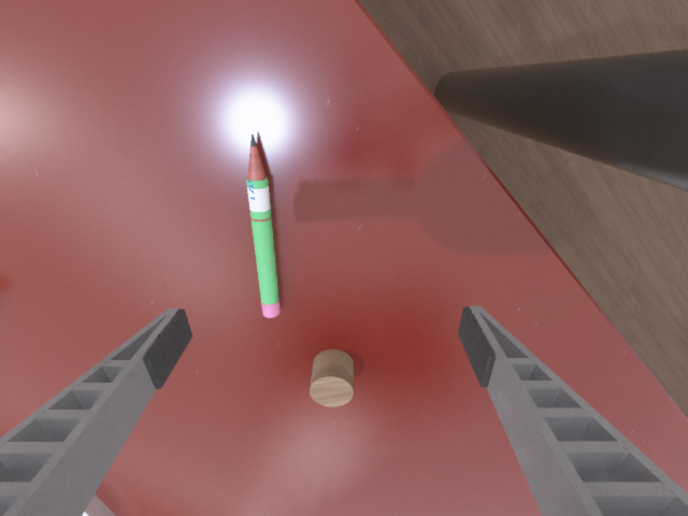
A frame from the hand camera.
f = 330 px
Farther one, the marker at (x=262, y=232) or pixel (x=474, y=441)?
pixel (x=474, y=441)

Farther one, pixel (x=203, y=490) or pixel (x=567, y=377)?
pixel (x=203, y=490)

Farther one, pixel (x=156, y=467) or the cylinder at (x=332, y=378)?
pixel (x=156, y=467)

Farther one, pixel (x=272, y=3) or pixel (x=541, y=347)?
pixel (x=541, y=347)

